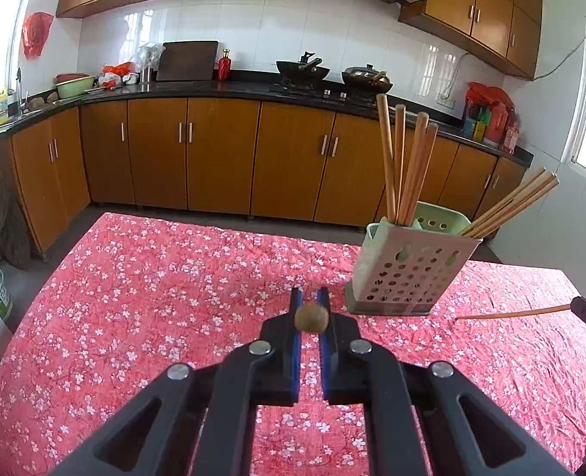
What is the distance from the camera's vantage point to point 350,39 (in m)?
1.396

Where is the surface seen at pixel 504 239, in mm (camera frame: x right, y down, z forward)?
(1674, 22, 1610)

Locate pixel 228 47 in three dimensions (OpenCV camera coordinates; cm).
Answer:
(-45.6, -127.4, 140.6)

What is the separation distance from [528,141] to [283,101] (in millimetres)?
1841

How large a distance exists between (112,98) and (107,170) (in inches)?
17.98

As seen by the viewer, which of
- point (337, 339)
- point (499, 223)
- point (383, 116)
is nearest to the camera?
point (337, 339)

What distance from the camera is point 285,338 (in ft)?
0.286

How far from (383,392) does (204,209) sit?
5.126 feet

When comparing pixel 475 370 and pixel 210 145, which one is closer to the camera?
pixel 475 370

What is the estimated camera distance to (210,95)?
3.675ft

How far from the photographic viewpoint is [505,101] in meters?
1.350

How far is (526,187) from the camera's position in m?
0.193

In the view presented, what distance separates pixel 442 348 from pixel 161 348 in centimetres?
34.2

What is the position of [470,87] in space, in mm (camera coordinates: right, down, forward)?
(1396, -1208, 1501)

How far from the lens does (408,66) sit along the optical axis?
149.3 centimetres

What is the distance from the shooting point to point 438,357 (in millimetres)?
276

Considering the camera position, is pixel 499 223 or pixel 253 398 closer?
pixel 253 398

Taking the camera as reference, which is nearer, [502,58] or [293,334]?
[293,334]

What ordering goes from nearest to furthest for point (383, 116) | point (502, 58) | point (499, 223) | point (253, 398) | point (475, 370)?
point (253, 398), point (383, 116), point (499, 223), point (475, 370), point (502, 58)

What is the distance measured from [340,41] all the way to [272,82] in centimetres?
55.7

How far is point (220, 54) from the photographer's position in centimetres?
143.4

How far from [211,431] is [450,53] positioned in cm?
232.4

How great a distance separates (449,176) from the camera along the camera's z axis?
4.630 feet
